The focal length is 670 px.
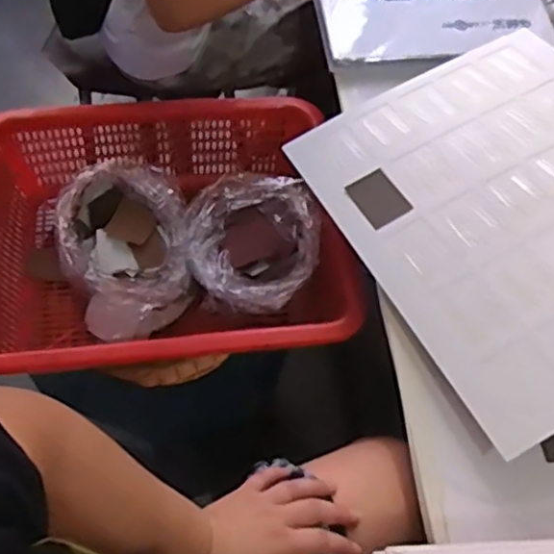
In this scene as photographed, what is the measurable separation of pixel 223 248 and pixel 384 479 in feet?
1.105

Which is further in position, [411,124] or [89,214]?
[89,214]

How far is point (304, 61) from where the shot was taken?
0.973 meters

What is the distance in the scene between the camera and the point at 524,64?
794 mm

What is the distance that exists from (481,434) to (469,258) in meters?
0.171

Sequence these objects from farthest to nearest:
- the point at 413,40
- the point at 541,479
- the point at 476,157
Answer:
the point at 413,40 > the point at 476,157 > the point at 541,479

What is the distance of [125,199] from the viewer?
0.876m

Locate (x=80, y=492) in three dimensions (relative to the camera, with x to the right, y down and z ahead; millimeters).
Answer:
(-129, 140, 441)

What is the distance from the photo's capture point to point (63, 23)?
91.1 centimetres

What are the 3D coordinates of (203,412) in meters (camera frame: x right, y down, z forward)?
(-0.120, 0.217, 1.091)

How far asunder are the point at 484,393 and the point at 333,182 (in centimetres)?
28.1

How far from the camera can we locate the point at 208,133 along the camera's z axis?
93.3cm

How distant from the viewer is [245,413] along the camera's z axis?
44.69 inches

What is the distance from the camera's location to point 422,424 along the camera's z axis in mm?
645

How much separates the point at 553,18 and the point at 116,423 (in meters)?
0.842

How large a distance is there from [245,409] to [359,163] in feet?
1.734

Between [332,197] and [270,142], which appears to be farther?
[270,142]

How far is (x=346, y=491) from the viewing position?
65.3cm

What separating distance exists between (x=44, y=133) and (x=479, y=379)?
0.620 metres

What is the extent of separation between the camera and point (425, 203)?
0.723 meters

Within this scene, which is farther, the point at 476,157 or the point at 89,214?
the point at 89,214

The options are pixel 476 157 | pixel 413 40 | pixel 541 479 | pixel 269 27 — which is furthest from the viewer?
pixel 269 27

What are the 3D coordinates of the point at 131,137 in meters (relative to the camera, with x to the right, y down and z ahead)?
(-0.208, -0.200, 0.932)
